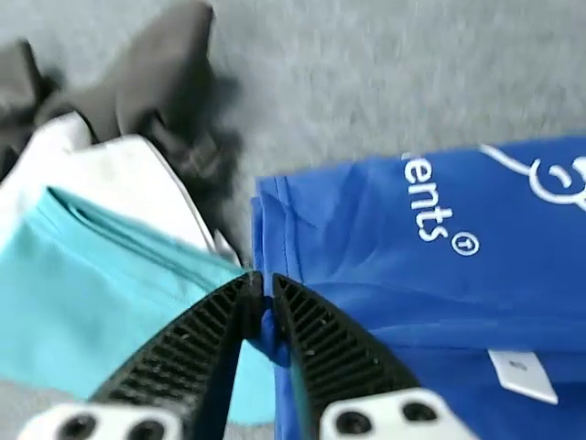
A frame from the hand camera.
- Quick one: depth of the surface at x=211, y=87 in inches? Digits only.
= 10.0
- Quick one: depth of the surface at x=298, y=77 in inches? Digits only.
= 9.5
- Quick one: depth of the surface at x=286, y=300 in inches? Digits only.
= 4.5
